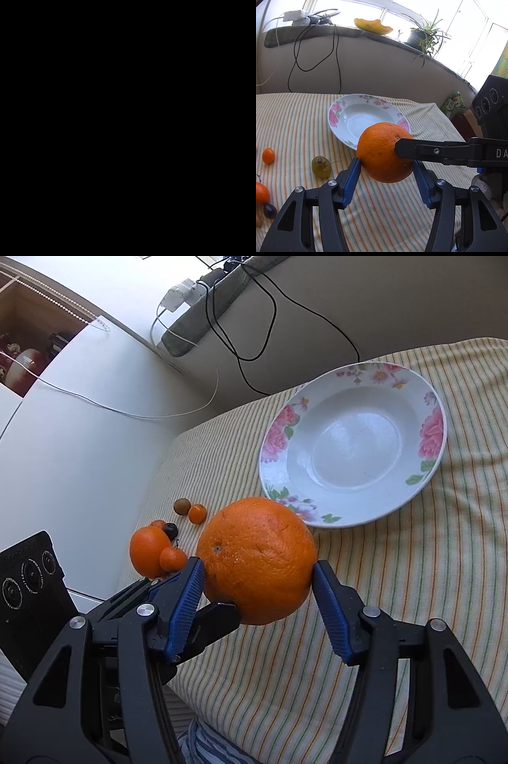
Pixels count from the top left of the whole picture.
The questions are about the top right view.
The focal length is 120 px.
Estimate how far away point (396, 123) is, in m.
0.28
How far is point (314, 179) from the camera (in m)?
0.15
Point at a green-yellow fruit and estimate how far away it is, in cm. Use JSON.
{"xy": [321, 168], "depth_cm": 14.2}
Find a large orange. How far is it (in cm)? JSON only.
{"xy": [385, 152], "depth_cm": 11.0}
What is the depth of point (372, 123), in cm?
27.1
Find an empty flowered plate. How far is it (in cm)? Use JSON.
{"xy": [343, 108], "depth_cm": 24.7}
